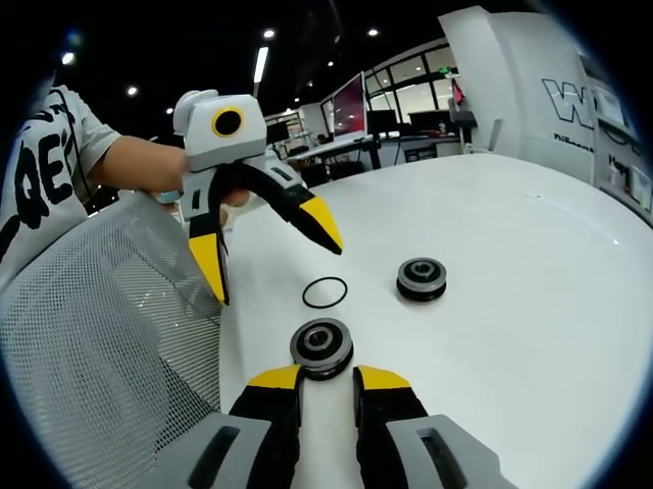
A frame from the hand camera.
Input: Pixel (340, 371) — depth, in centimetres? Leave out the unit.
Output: 12.3
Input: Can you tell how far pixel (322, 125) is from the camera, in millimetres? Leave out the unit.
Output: 4245
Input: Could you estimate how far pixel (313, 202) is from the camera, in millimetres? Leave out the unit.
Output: 164
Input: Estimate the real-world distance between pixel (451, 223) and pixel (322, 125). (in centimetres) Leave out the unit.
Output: 501.0
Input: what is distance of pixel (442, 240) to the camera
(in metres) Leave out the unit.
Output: 0.230
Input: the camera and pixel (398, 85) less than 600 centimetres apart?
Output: yep
